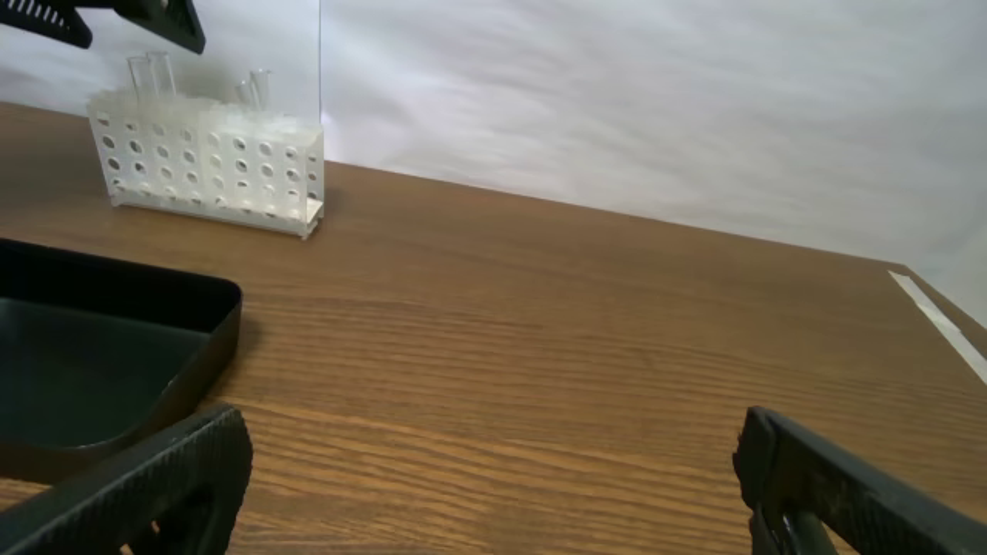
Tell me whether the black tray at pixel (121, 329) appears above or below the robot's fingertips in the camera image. above
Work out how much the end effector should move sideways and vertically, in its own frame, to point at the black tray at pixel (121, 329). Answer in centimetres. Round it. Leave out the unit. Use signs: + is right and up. [-24, -11]
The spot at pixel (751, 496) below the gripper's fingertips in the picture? yes
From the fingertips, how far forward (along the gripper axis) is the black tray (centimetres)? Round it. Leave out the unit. 19
